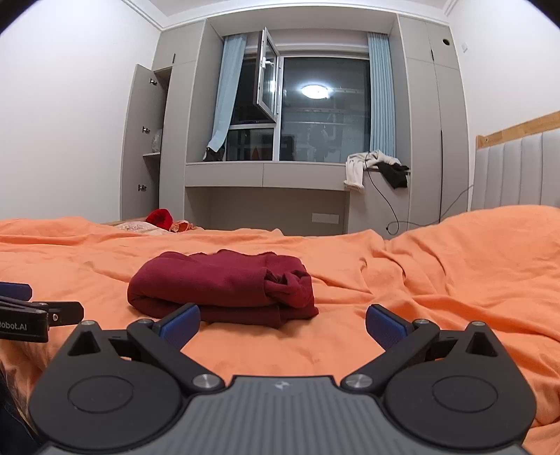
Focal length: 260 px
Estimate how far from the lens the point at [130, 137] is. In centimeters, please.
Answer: about 193.7 centimeters
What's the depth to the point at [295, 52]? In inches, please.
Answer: about 92.2 inches
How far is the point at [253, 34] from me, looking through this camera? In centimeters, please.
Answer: about 220.8 centimeters
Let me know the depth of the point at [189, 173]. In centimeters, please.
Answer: about 209.2 centimeters
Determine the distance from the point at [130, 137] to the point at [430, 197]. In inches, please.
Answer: about 103.8 inches
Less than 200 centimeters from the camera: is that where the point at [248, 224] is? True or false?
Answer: false
